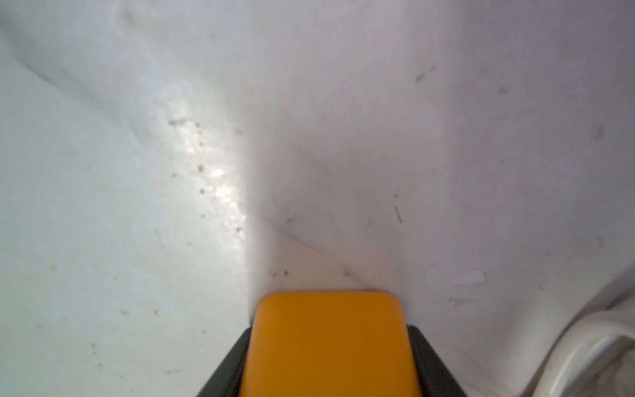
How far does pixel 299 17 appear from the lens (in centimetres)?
5.0

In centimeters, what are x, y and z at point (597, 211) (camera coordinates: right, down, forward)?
(8.0, 0.4, 7.1)

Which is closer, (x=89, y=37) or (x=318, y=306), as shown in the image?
(x=89, y=37)

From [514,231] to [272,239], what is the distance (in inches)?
2.78

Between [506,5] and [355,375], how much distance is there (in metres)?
0.085

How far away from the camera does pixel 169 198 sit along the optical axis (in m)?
0.070

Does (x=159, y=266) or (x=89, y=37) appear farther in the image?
(x=159, y=266)

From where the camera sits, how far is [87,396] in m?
0.120

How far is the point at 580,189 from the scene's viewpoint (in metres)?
0.067

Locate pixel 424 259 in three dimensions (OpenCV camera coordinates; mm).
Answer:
(33, 18, 80)

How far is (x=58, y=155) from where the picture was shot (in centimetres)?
6.5

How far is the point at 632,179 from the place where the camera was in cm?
6.5

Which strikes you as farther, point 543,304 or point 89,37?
point 543,304

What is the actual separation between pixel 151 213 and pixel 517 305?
12.0cm

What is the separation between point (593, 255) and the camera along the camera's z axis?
0.079 meters

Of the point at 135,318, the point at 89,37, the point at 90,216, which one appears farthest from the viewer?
the point at 135,318

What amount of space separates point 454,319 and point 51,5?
0.428ft

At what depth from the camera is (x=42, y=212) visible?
73mm

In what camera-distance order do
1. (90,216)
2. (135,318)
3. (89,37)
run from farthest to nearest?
(135,318), (90,216), (89,37)

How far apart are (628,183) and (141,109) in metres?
0.122

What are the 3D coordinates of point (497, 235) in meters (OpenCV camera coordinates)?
(0.053, 0.010, 0.075)

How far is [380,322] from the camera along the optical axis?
0.078 meters

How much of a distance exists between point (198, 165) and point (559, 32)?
0.269 feet
